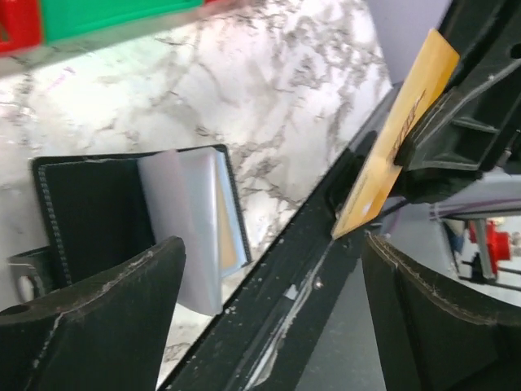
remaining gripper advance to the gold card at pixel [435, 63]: 5.1 centimeters
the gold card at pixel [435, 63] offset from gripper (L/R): 6.6 centimeters right
